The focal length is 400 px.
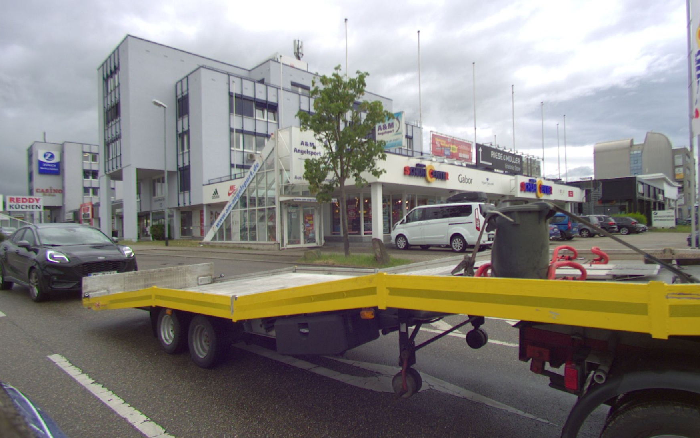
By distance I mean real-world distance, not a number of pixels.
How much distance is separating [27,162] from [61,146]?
10.3 m

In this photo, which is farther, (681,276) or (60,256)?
(60,256)

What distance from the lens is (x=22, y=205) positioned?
2051 inches

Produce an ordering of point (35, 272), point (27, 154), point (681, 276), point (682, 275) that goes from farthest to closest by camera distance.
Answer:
point (27, 154), point (35, 272), point (682, 275), point (681, 276)

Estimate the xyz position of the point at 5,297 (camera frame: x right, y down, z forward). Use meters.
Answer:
(-7.18, 1.60, 8.43)

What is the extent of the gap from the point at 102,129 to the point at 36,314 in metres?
39.1

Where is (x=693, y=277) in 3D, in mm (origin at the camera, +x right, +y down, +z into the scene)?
(1881, 311, 2154)

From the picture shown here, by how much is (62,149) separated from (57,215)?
12.5m

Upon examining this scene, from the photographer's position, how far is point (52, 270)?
24.9 feet

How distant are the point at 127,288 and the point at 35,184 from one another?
83139 mm

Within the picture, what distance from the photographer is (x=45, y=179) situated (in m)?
70.8

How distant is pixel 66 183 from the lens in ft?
232

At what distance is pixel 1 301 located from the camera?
7914 mm

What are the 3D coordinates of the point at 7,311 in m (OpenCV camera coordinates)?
(-5.99, 1.58, 7.09)

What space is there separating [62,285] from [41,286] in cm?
34

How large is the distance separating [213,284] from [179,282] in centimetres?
64

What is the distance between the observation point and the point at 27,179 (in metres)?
76.7

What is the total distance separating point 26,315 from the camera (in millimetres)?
6757

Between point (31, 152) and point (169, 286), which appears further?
point (31, 152)

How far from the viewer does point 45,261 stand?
25.0 ft

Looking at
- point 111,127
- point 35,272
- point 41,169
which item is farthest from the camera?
point 41,169

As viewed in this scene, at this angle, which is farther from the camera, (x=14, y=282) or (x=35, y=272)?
(x=14, y=282)

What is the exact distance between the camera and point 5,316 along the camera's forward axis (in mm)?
6614
